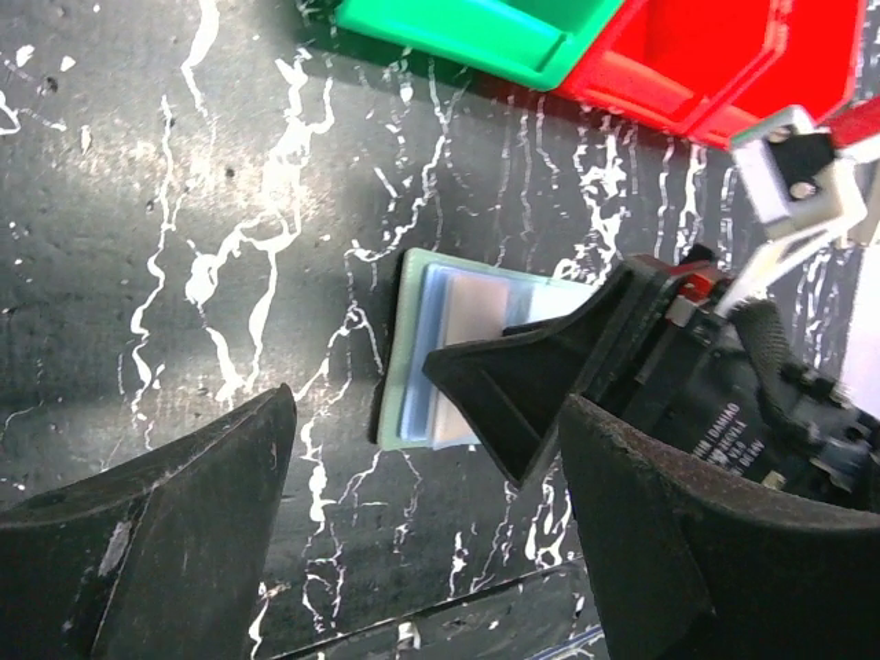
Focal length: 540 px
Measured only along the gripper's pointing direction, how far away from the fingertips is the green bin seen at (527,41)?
17.8 cm.

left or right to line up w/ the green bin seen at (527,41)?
Right.

